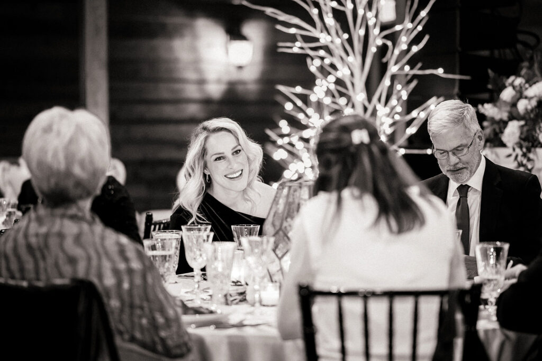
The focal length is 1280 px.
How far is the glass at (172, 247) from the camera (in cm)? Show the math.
Edges: (170, 230), (170, 282)
True size ≈ 14.7 cm
Apparent size = 282 − 230 = 52 px
Depth = focal length × true size ÷ apparent size = 1280 × 14.7 ÷ 52 = 361.8 cm
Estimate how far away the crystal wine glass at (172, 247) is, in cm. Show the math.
Edges: (170, 230), (170, 283)
True size ≈ 14.7 cm
Apparent size = 283 − 230 = 53 px
Depth = focal length × true size ÷ apparent size = 1280 × 14.7 ÷ 53 = 355.0 cm
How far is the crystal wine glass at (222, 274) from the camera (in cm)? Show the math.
Edges: (220, 241), (220, 306)
True size ≈ 17.0 cm
Apparent size = 306 − 241 = 65 px
Depth = focal length × true size ÷ apparent size = 1280 × 17.0 ÷ 65 = 334.8 cm
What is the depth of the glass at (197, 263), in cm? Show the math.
Edges: (197, 231), (197, 304)
True size ≈ 20.0 cm
Apparent size = 304 − 231 = 73 px
Depth = focal length × true size ÷ apparent size = 1280 × 20.0 ÷ 73 = 350.7 cm
